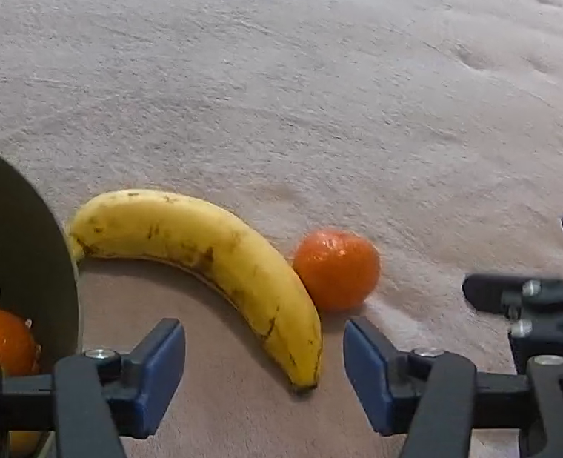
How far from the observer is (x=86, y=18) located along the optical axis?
42.1 centimetres

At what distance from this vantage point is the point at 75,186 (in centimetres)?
31.3

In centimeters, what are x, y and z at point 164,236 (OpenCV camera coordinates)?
(-6.0, 0.4, 28.2)

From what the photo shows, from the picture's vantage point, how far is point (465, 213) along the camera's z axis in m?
0.37

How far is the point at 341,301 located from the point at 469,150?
0.654 feet

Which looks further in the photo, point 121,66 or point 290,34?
point 290,34

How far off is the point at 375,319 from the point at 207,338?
0.10m

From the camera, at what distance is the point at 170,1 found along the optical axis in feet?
1.52

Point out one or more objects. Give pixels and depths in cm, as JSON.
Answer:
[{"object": "small orange mandarin", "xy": [336, 268], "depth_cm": 28.7}, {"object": "yellow banana", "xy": [216, 260], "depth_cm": 28.1}]

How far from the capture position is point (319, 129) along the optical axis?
395 millimetres

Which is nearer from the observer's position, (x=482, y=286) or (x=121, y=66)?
(x=482, y=286)

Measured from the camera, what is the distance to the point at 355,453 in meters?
0.26

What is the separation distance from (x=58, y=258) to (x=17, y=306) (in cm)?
6.3

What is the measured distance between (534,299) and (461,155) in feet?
0.82

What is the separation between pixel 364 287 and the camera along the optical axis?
294mm

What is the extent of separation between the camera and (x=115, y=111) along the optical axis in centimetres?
36.0

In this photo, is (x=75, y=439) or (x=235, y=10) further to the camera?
(x=235, y=10)

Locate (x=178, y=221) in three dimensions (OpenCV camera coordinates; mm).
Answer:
(-53, -3, 284)
